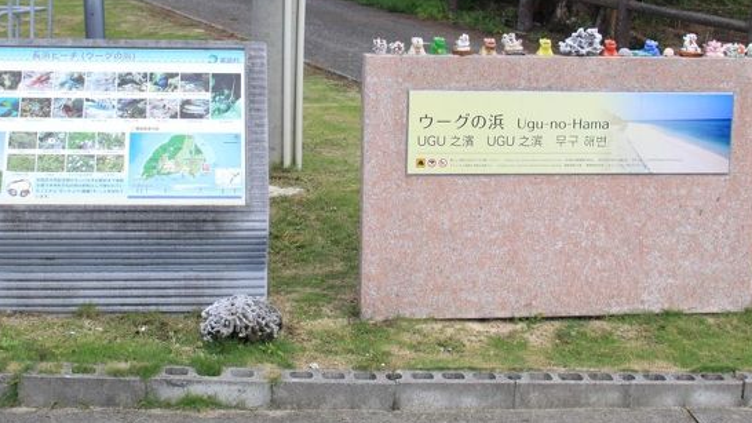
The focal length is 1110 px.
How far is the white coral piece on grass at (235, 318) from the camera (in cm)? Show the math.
Edge pixels: (199, 318), (282, 319)
Physical size ≈ 35.4 cm
Size in the image = √((282 - 199)² + (319 - 318)²) = 83 px
Depth = focal length × physical size / size in the image = 1110 × 35.4 / 83 = 473.4 cm
